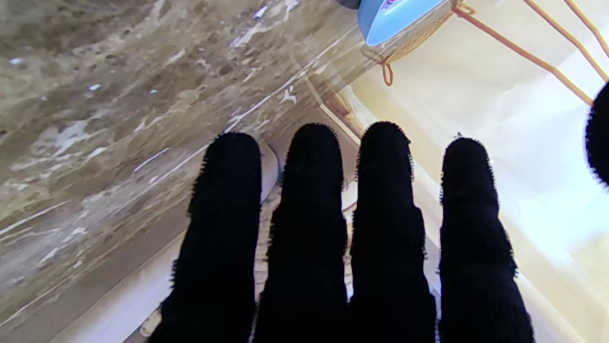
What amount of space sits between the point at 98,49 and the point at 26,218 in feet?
0.45

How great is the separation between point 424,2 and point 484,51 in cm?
28.6

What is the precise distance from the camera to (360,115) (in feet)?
1.81

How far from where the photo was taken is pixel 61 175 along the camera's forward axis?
0.749 ft

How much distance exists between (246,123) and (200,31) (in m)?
0.19

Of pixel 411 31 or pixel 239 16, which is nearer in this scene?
pixel 239 16

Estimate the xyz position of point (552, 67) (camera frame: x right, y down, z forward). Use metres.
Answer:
(0.362, -0.151, 0.542)

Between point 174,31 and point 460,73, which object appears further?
point 460,73

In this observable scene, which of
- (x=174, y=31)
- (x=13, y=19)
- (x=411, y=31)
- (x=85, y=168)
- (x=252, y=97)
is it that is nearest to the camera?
(x=13, y=19)

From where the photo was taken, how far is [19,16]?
0.12 meters

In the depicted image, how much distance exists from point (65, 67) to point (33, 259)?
219 mm

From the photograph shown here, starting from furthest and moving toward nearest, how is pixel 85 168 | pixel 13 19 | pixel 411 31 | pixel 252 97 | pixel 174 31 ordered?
pixel 411 31 → pixel 252 97 → pixel 85 168 → pixel 174 31 → pixel 13 19

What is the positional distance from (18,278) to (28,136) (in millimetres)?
211

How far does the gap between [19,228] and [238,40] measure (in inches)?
6.34

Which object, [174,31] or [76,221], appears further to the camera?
[76,221]

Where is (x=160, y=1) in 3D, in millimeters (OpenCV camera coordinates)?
(-49, -60, 151)

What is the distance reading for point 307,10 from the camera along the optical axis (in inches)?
9.35

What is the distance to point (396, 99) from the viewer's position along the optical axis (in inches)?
21.74

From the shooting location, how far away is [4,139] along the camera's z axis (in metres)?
0.17

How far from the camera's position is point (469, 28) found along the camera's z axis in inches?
22.18

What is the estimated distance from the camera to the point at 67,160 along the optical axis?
8.55 inches

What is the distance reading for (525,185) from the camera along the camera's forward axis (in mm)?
514

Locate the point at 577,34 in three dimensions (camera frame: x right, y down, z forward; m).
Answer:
(0.410, -0.207, 0.549)
